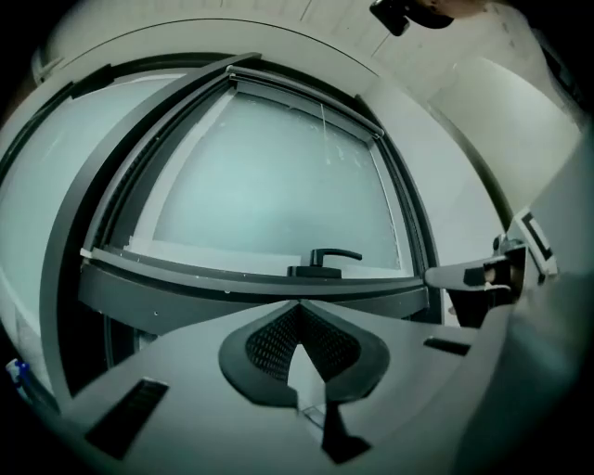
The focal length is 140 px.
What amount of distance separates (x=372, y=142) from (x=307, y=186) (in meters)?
0.59

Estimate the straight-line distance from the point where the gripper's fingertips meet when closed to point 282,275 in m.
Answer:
0.17

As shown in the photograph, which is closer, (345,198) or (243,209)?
(243,209)

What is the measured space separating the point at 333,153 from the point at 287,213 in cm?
35.6

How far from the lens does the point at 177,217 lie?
0.23m

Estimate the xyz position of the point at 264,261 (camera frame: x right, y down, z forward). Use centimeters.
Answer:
(-6.7, 5.0, 27.1)

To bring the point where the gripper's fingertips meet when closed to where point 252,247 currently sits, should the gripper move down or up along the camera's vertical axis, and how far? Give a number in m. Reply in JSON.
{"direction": "up", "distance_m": 0.031}

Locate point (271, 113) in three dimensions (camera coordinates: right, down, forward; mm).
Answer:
(-103, -486, 446)

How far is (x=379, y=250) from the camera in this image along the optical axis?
1.367 ft

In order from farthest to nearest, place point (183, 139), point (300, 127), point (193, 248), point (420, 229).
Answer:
point (300, 127), point (420, 229), point (183, 139), point (193, 248)

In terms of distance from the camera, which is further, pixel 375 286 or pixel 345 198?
pixel 345 198

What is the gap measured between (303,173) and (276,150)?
0.11 m

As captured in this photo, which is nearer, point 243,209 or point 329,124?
point 243,209

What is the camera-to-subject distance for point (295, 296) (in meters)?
0.20

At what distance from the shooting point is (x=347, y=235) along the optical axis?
0.38 meters

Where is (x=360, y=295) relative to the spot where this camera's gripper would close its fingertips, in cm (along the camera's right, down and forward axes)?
(11.3, 6.1, 13.5)

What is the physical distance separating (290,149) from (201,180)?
0.28 metres

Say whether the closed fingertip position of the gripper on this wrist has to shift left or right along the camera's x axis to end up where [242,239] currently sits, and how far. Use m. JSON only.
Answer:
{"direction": "left", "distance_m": 0.118}

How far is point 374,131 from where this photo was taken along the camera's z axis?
0.58 m

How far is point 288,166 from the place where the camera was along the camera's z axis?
380 mm

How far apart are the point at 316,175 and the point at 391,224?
1.149ft

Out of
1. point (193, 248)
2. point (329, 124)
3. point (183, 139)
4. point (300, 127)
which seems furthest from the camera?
point (329, 124)

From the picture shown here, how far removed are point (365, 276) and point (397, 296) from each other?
9.9 cm

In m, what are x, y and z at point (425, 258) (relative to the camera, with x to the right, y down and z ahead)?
(0.425, 0.075, 0.367)

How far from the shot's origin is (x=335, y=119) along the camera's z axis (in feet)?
1.82

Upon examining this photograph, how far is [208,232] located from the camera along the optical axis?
249 millimetres

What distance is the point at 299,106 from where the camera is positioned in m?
0.51
